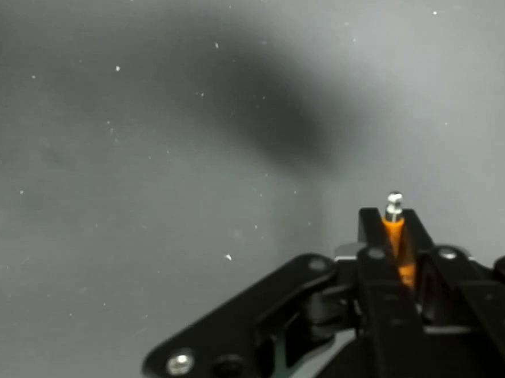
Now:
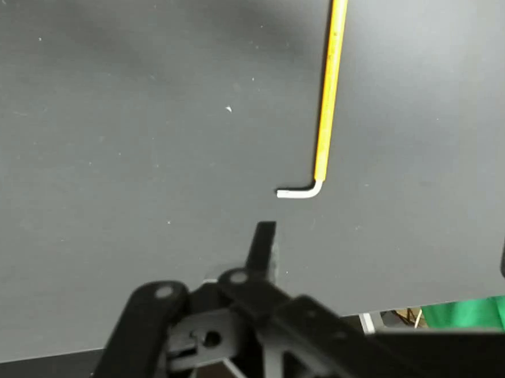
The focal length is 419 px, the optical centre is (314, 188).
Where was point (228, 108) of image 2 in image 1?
[227, 256]
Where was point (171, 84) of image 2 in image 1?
[163, 230]
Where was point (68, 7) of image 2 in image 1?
[54, 158]
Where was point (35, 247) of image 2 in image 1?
out of view
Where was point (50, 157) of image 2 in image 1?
[26, 305]
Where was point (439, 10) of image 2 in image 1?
[462, 152]
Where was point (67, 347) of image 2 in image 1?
out of view
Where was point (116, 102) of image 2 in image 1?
[102, 249]
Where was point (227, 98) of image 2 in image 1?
[226, 247]
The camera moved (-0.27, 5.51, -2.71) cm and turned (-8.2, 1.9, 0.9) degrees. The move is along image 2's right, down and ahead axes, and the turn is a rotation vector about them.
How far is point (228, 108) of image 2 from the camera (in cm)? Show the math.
Match in image 1: (227, 256)
Lens distortion: small
With the camera's turn undone = (227, 256) rotated by (8.2, -1.9, -0.9) degrees = (214, 197)
Shift in y = 197 - 108 = 89 px
Pixels from centre = 197 - 188 = 9 px
Depth = (focal length · move down - pixels from centre · move ahead) / shift = (419 · 5.51 - 9 · (-2.71)) / 89 = (2308.69 - (-24.39)) / 89 = 2333.08 / 89 = 26.2 cm
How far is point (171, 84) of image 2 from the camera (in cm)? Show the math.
Match in image 1: (163, 230)
Lens distortion: small
With the camera's turn undone = (163, 230) rotated by (8.2, -1.9, -0.9) degrees = (148, 173)
Shift in y = 173 - 84 = 89 px
Pixels from centre = 173 - 188 = -15 px
Depth = (focal length · move down - pixels from centre · move ahead) / shift = (419 · 5.51 - (-15) · (-2.71)) / 89 = (2308.69 - 40.65) / 89 = 2268.04 / 89 = 25.5 cm
